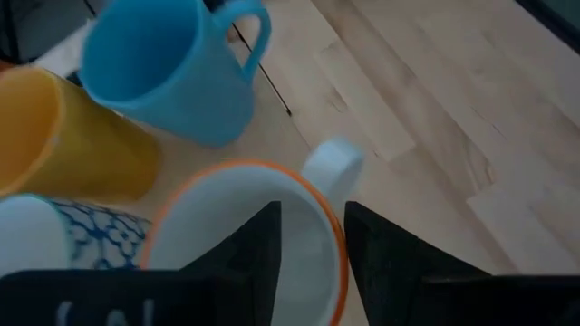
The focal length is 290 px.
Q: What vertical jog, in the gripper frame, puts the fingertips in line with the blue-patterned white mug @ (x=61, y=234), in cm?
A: Down 2.3 centimetres.
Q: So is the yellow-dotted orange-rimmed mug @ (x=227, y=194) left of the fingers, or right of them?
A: Left.
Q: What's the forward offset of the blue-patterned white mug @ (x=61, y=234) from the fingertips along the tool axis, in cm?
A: Around 2.2 centimetres.
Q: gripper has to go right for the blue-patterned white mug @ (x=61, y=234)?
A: Nope.
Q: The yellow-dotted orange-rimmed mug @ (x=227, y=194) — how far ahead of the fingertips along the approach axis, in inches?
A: Around 0.8 inches.
